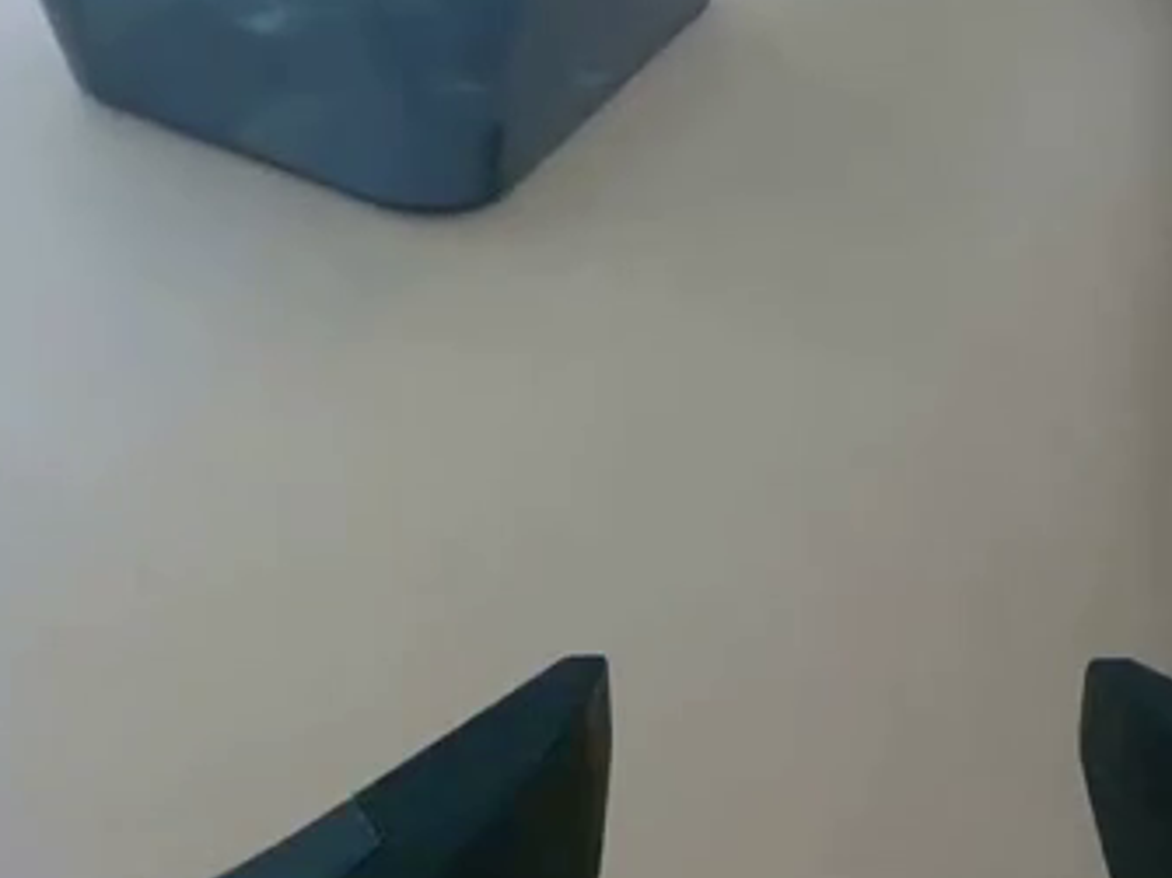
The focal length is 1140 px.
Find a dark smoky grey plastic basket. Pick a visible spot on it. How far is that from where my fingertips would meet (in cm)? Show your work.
Where the fingertips would meet: at (853, 706), depth ≈ 11.0 cm
Dark smoky grey plastic basket: at (376, 22), depth ≈ 23.6 cm
Forward = object depth - fingertip depth = 23.6 - 11.0 = 12.6 cm
Right of the fingertips ≈ -8.8 cm
Down from the fingertips ≈ -12.1 cm
Distance = √(forward² + right² + down²) = √(12.6² + (-8.8)² + (-12.1)²) = 19.6 cm
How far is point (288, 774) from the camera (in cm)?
18.0
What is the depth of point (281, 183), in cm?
27.7
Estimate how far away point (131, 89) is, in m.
0.277
